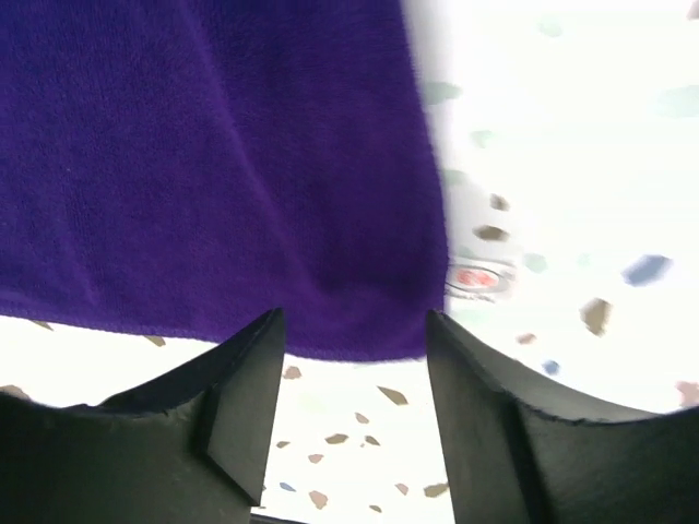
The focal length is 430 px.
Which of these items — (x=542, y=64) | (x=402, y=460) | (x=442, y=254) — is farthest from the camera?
(x=402, y=460)

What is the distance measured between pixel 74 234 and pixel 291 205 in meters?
0.097

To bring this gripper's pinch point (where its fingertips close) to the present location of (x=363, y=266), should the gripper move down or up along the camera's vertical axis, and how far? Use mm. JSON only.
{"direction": "up", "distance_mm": 19}

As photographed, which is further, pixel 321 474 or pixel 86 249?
pixel 321 474

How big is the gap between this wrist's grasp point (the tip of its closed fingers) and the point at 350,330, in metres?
0.040

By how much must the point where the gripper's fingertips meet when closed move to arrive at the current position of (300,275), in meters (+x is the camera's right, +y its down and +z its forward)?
(-0.022, -0.015, 0.027)

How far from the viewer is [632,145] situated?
13.7 cm

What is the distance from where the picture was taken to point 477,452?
8.8 centimetres

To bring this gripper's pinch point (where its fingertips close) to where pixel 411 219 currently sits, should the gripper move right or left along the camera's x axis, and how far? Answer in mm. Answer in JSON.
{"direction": "right", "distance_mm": 21}

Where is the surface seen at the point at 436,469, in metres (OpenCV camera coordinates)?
(0.043, 0.111, 0.236)

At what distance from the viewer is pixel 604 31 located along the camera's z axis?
122 mm

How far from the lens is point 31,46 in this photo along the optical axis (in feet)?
0.466

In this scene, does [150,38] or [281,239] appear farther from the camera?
[281,239]

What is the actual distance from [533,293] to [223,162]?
0.129 m

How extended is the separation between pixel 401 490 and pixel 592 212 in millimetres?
189

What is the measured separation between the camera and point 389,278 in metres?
0.173

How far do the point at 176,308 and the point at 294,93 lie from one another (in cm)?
11.1

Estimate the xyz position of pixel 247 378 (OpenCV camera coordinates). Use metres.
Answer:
(-0.026, 0.026, 0.101)

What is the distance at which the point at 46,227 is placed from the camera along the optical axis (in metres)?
0.179

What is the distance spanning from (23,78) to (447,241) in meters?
0.161

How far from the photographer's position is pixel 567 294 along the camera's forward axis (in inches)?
6.64

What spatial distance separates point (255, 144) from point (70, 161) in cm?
7.5

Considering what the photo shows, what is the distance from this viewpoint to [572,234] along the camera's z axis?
0.156 metres

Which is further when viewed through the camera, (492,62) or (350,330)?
(350,330)

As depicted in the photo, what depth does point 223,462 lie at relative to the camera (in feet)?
0.276

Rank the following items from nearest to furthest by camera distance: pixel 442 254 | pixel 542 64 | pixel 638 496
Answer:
pixel 638 496 → pixel 542 64 → pixel 442 254

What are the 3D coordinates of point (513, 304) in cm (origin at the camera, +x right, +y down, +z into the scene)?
(6.3, 1.4, 17.4)
